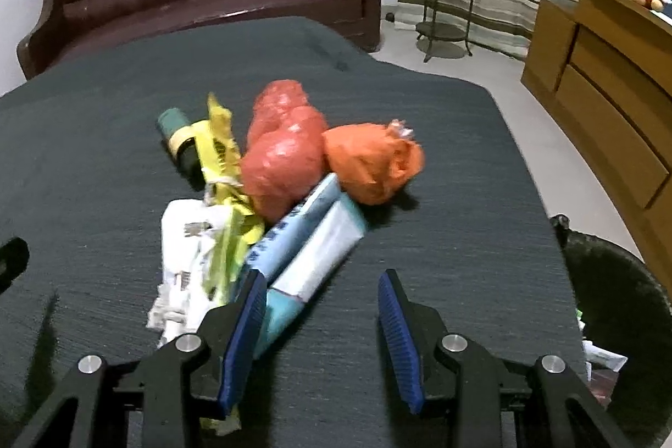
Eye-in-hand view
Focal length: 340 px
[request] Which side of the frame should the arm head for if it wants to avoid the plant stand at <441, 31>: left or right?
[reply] left
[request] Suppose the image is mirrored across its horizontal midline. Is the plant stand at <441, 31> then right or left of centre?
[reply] right
